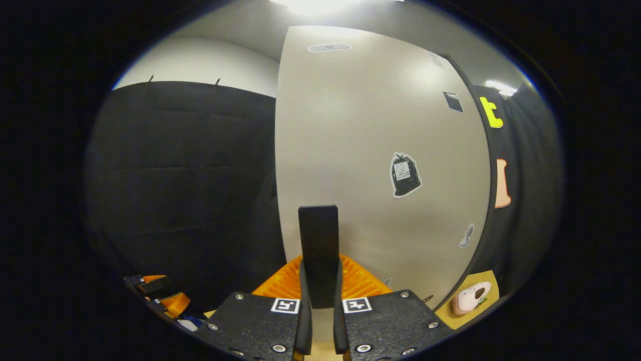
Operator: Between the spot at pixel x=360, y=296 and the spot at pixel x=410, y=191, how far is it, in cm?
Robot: 14.0
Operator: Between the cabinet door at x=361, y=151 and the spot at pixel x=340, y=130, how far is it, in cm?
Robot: 4.1
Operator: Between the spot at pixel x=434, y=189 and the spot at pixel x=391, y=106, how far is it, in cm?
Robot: 12.9
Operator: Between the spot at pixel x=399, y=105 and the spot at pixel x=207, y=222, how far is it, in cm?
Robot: 93.0
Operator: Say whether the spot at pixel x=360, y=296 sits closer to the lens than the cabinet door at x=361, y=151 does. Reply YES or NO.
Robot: YES.
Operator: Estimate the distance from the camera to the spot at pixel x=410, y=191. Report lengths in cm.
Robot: 16.7
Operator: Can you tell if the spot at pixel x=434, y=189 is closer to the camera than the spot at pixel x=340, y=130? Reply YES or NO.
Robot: YES.
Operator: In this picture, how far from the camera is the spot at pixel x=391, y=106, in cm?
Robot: 16.9
